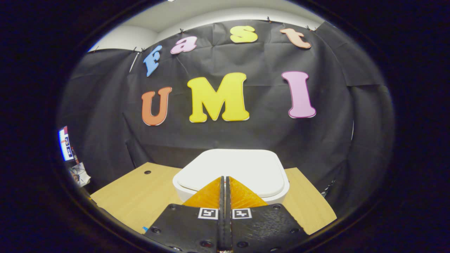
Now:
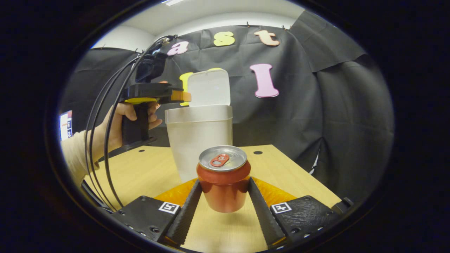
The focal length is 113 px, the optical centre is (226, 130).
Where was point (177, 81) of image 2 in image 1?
[184, 88]
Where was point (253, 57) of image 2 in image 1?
[283, 61]
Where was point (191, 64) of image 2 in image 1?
[202, 66]
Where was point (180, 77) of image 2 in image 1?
[189, 83]
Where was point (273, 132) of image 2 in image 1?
[300, 155]
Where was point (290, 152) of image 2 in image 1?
[314, 176]
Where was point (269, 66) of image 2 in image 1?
[305, 75]
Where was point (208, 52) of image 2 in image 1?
[224, 50]
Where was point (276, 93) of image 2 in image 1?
[313, 113]
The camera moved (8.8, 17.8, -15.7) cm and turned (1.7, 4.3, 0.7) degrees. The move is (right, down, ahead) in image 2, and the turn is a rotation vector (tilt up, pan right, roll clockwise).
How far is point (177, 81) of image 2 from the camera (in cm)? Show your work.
In image 1: (184, 88)
Lens distortion: too large to triangulate
Depth ≈ 76.3 cm
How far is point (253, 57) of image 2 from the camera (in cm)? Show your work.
In image 1: (283, 61)
Lens distortion: too large to triangulate
Depth ≈ 65.8 cm
